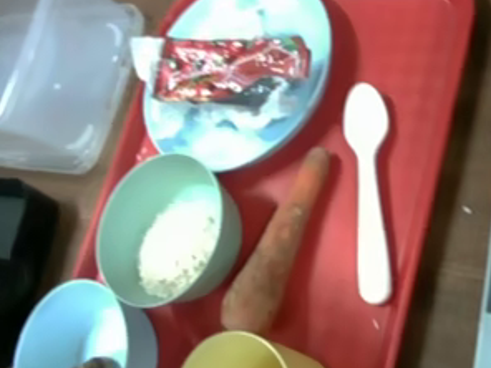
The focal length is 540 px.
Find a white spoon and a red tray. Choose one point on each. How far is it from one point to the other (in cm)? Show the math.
White spoon: pixel (367, 110), depth ≈ 39.3 cm
Red tray: pixel (400, 9), depth ≈ 41.9 cm
Offset in the image plane ≈ 8.9 cm
Depth offset = 41.9 - 39.3 = 2.6 cm
Total distance = sqrt(offset in the image plane^2 + depth offset^2) = sqrt(8.9^2 + 2.6^2) = 9.3 cm
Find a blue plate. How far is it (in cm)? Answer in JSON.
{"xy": [264, 4], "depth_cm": 45.2}
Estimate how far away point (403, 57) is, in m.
0.405
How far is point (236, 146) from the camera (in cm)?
43.6
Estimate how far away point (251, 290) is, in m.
0.362
